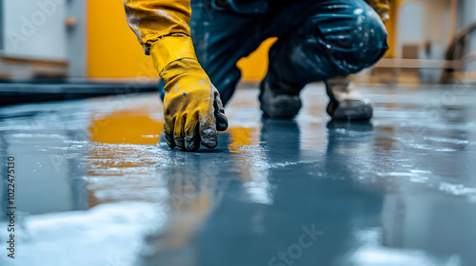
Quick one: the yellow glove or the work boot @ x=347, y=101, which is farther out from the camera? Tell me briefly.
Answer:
The work boot, it's more distant.
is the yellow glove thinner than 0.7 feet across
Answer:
yes
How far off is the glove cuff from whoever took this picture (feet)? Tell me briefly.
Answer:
Close to 5 feet.
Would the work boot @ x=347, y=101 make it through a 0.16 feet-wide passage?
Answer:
no
